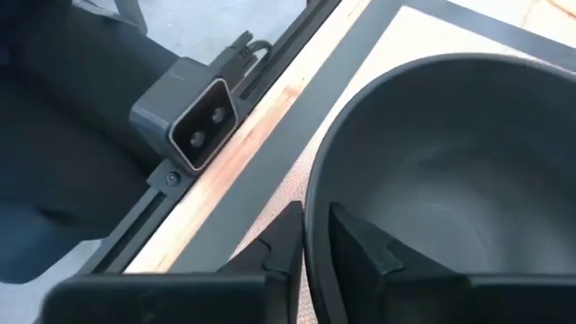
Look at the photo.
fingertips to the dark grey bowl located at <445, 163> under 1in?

No.

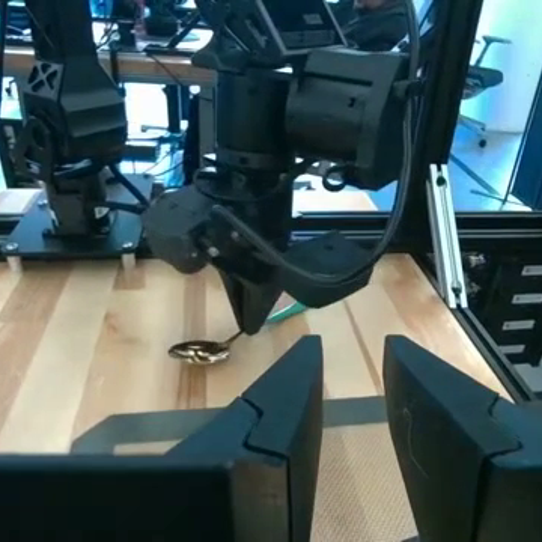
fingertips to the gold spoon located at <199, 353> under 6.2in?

No.

